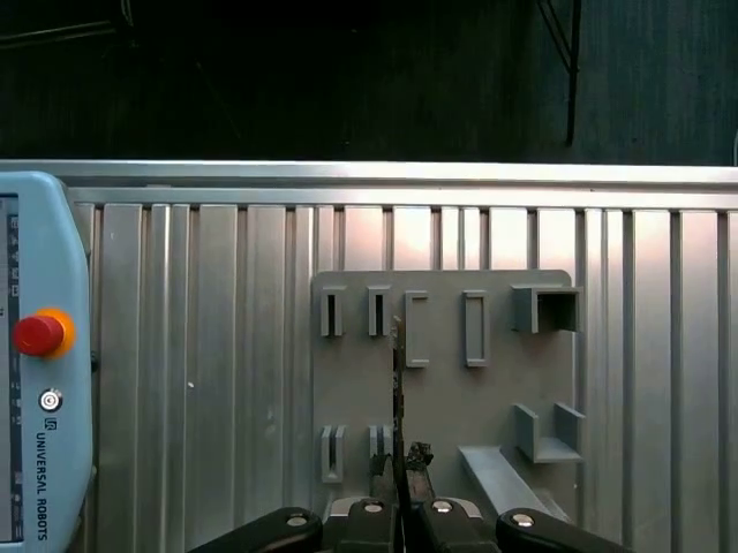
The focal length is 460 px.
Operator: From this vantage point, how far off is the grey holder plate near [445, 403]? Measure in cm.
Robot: About 36.3 cm.
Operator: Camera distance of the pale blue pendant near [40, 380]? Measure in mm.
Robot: About 335 mm.
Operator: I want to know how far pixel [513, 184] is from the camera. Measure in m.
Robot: About 0.375 m.
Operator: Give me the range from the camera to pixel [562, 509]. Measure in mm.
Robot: About 365 mm.
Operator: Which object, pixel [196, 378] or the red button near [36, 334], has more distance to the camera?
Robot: Pixel [196, 378].
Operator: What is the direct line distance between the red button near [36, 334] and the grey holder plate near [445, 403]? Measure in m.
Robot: About 0.304 m.
